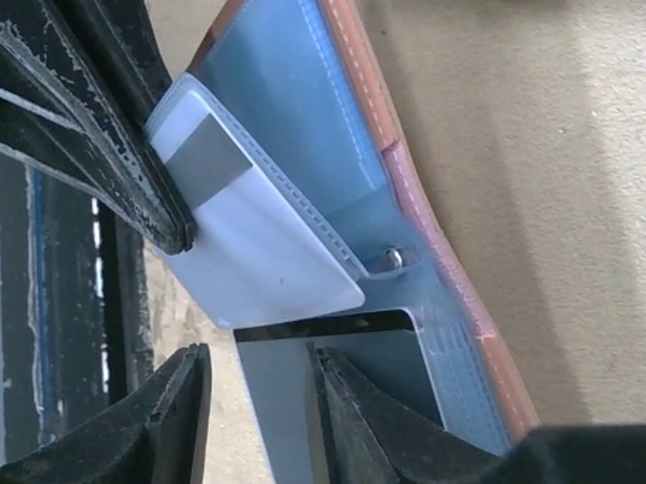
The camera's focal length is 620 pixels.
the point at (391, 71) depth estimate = 8 in
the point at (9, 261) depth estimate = 14 in
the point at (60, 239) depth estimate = 13 in
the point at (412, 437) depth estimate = 3 in
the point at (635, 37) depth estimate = 6 in
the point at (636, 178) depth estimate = 6 in
